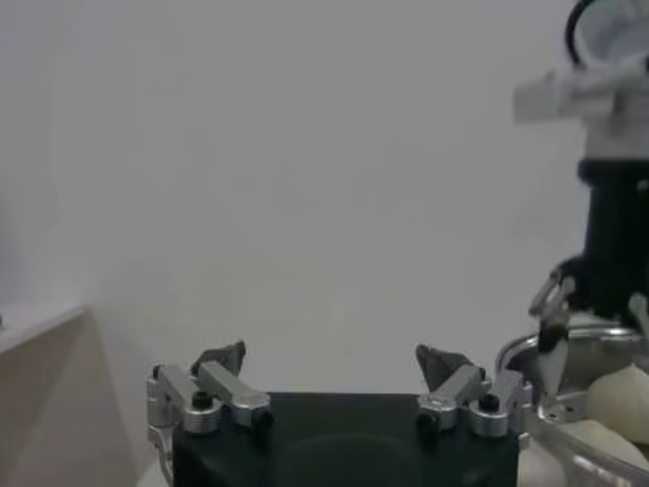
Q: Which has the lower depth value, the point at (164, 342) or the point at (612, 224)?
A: The point at (612, 224).
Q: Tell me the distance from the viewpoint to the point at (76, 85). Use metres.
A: 0.708 metres.
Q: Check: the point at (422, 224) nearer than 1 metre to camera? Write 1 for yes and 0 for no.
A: 1
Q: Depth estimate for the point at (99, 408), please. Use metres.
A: 0.761 metres.
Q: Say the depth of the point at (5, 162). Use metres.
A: 0.729 metres.
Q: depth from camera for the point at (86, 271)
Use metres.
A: 0.737 metres.
